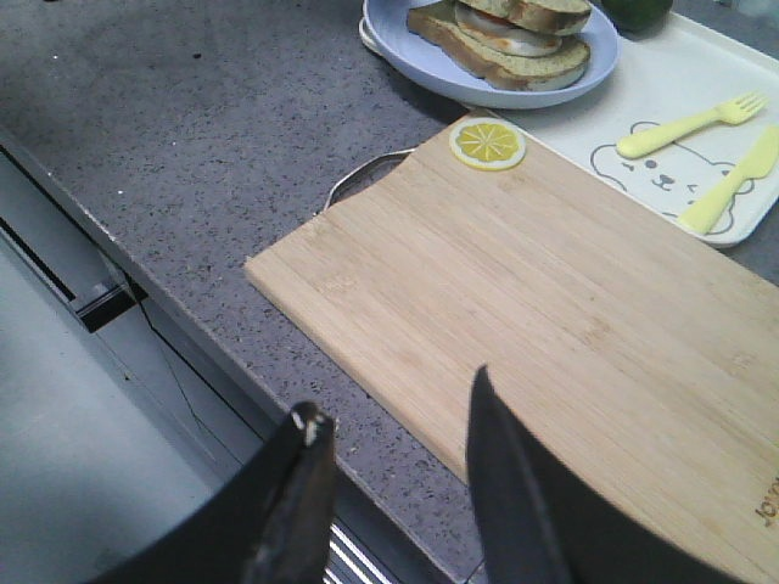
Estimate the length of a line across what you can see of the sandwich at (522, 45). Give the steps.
True size ≈ 12.8 cm
Opposite edges: (438, 45), (587, 45)
Size in the image = 587 - 438 = 149 px
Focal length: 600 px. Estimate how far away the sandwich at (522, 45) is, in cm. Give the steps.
Distance = focal length × true size / size in the image = 600 × 12.8 / 149 = 51.5 cm
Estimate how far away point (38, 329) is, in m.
1.241
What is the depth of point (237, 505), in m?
0.078
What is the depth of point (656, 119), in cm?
51.1
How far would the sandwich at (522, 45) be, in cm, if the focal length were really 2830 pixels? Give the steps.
Distance = focal length × true size / size in the image = 2830 × 12.8 / 149 = 243.1 cm
